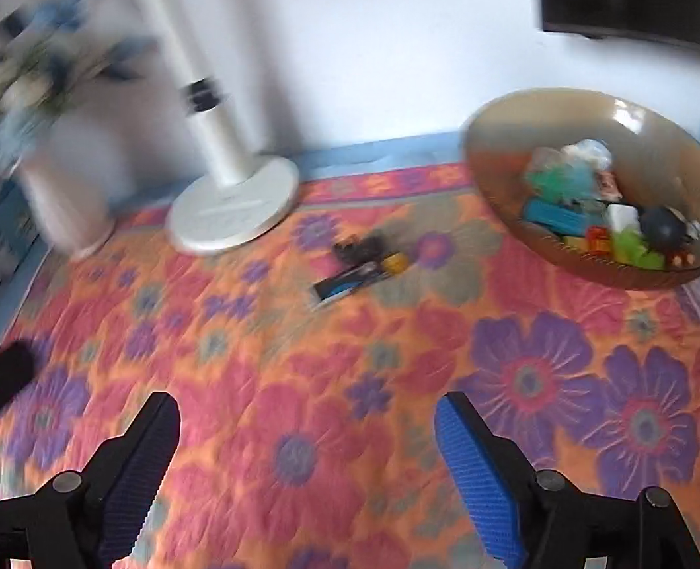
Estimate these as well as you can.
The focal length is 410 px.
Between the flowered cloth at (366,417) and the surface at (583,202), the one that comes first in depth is the flowered cloth at (366,417).
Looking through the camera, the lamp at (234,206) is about 17 in away.
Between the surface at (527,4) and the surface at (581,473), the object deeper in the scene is the surface at (527,4).
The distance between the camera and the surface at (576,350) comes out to 10 in.
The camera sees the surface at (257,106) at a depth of 19 in.
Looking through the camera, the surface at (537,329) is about 11 in away.
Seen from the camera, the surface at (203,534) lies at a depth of 8 in.
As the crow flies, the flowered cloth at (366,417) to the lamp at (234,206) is 11 in.
